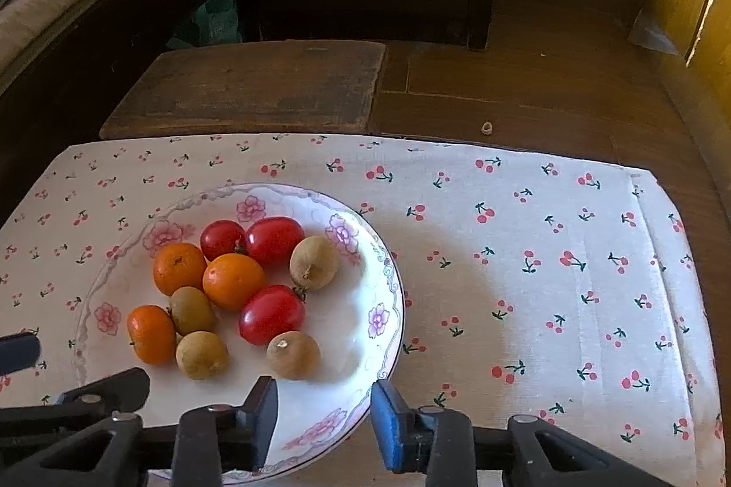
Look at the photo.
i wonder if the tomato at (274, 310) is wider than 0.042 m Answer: Nope
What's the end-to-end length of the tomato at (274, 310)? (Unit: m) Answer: 0.036 m
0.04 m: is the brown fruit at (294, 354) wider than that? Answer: Nope
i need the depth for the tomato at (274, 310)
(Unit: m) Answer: 0.224 m
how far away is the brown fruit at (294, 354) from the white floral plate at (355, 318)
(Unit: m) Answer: 0.041 m
